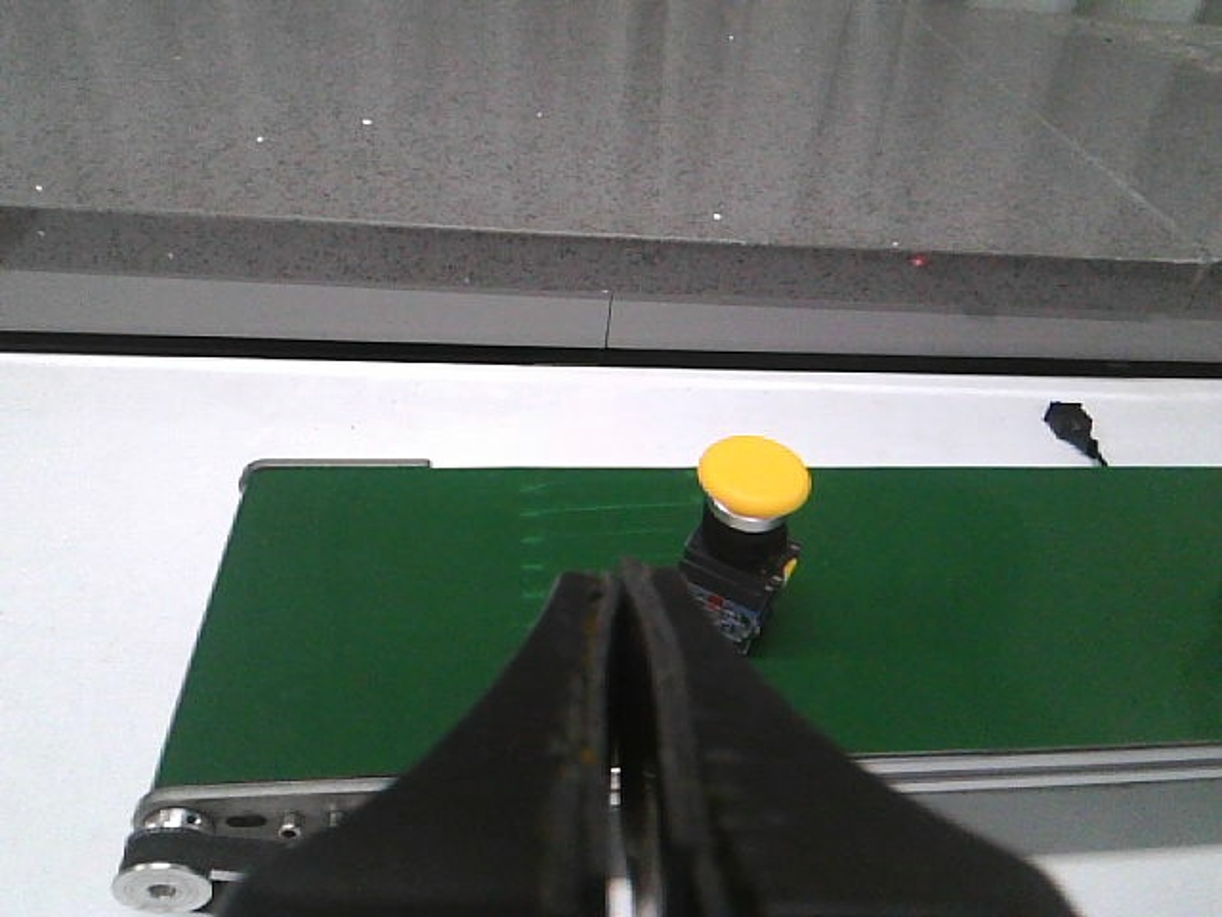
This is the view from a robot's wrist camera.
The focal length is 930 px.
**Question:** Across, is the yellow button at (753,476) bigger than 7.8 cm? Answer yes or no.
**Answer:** No.

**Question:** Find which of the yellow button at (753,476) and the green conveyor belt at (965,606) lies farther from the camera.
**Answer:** That would be the green conveyor belt.

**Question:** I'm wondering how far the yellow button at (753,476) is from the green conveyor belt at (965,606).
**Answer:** It's about 5.2 in.

